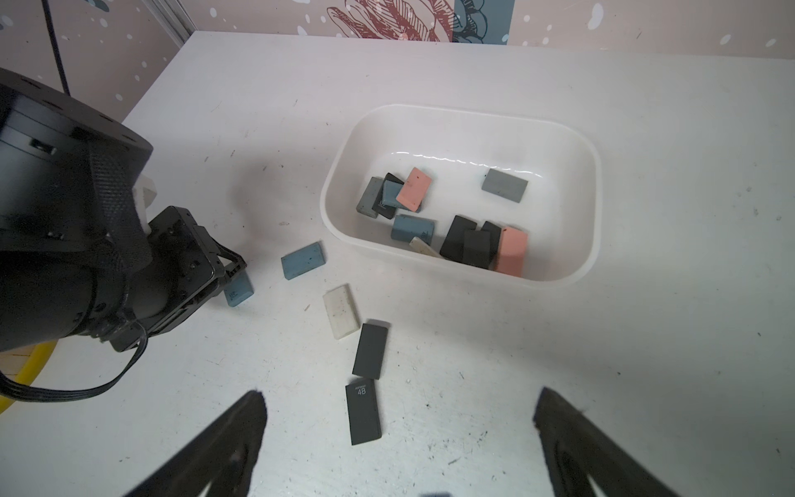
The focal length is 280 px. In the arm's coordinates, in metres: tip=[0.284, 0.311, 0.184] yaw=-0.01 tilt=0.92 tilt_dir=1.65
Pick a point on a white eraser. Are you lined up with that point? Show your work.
White eraser: at (338, 301)
Spot straight below the gripper: (422, 398)
Offset right in the image ~ -0.083 m
Offset up in the image ~ 0.082 m
Image right, in the arm's axes = (cos(yaw), sin(yaw)) = (cos(-0.01), sin(-0.01)) = (1.000, -0.010)
Image up, in the arm's axes = (-sin(yaw), cos(yaw)) = (0.010, 1.000)
Move = offset right * image right + offset up * image up = -0.083 * (1.000, -0.010) + 0.082 * (0.010, 1.000) = (-0.082, 0.083) m
Goal = tip + move = (0.284, 0.311) + (-0.082, 0.083) = (0.202, 0.394) m
Distance to move = sqrt((-0.082)**2 + 0.083**2) = 0.117 m
Lined up (within 0.02 m)? 0.117 >= 0.02, so no
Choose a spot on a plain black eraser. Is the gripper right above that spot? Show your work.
Plain black eraser: at (360, 392)
Spot straight below the gripper: (422, 398)
Offset right in the image ~ -0.055 m
Offset up in the image ~ 0.004 m
Image right, in the arm's axes = (cos(yaw), sin(yaw)) = (cos(-0.01), sin(-0.01)) = (1.000, -0.010)
Image up, in the arm's axes = (-sin(yaw), cos(yaw)) = (0.010, 1.000)
Move = offset right * image right + offset up * image up = -0.055 * (1.000, -0.010) + 0.004 * (0.010, 1.000) = (-0.055, 0.005) m
Goal = tip + move = (0.284, 0.311) + (-0.055, 0.005) = (0.229, 0.316) m
Distance to move = sqrt((-0.055)**2 + 0.005**2) = 0.055 m
Lined up (within 0.02 m)? 0.055 >= 0.02, so no
